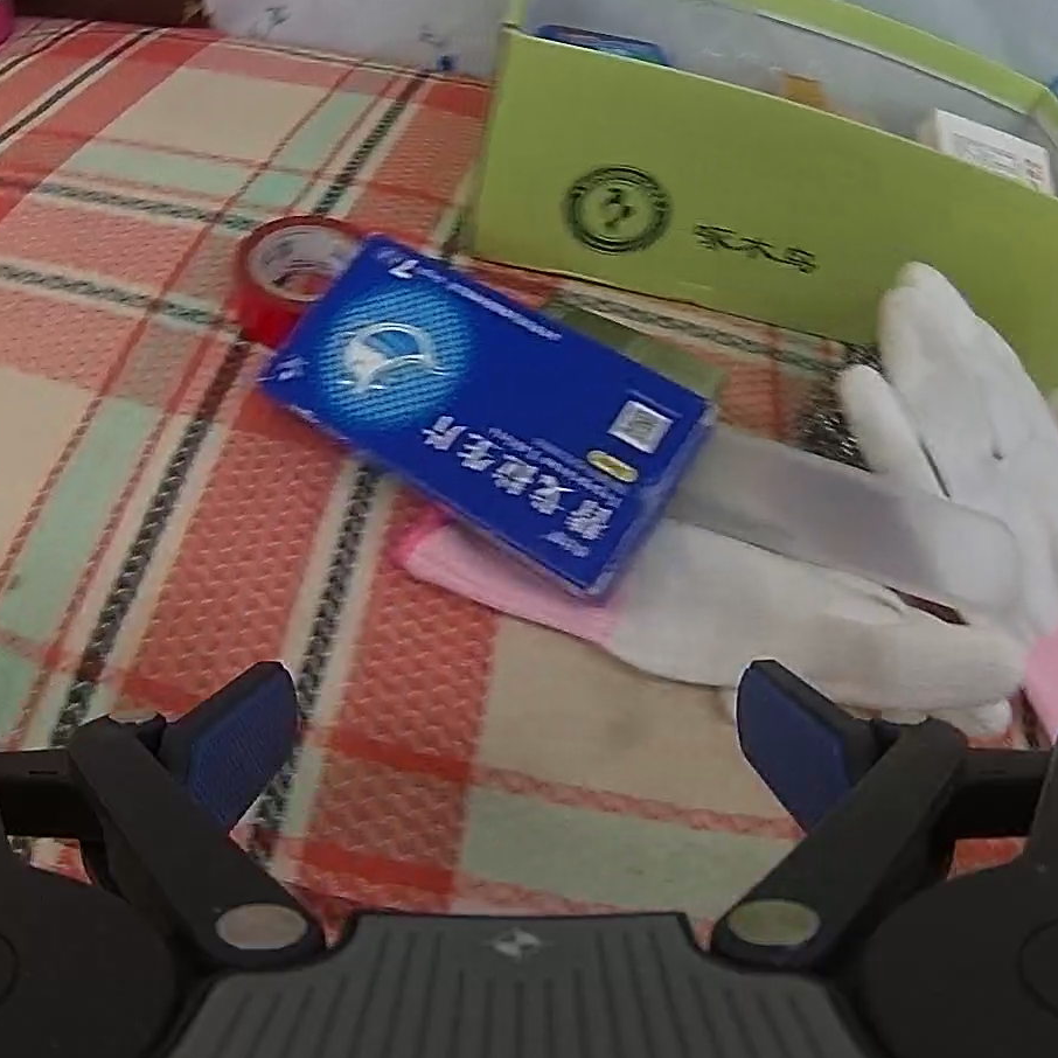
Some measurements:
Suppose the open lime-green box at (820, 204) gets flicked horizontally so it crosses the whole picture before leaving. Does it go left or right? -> left
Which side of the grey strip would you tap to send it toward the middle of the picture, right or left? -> right
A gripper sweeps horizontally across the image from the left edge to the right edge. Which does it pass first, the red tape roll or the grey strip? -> the red tape roll
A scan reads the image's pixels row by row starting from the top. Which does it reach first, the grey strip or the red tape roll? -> the red tape roll
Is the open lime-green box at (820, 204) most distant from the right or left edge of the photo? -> left
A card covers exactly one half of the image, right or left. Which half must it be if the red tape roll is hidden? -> left
